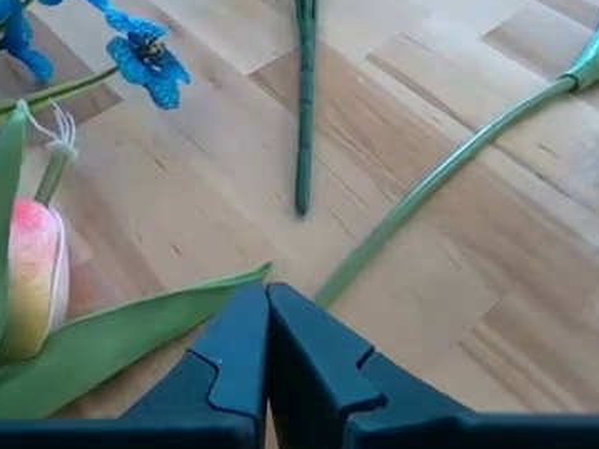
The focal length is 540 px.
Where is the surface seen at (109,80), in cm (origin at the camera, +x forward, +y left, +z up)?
(19.9, 7.3, 5.5)

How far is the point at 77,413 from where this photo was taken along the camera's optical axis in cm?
13.2

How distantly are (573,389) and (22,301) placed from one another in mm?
142

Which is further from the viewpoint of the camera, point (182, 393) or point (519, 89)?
point (519, 89)

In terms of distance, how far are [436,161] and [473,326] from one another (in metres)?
0.061

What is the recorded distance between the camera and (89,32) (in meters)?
0.213

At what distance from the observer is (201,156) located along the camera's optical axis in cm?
18.4

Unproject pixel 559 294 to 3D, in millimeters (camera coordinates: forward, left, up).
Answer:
(171, -75, -20)

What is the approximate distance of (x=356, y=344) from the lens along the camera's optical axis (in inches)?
3.13

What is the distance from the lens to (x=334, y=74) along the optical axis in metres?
0.214

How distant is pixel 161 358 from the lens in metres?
0.143

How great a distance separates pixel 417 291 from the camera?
165 millimetres

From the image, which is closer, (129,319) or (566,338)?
(129,319)

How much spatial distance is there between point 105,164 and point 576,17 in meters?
0.210

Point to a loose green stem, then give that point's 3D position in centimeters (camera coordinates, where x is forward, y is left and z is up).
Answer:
(304, 62), at (21.3, -0.1, 6.3)

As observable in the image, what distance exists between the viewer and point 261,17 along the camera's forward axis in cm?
23.0

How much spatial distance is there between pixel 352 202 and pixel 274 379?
0.323ft

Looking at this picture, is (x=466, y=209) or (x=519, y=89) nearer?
(x=466, y=209)
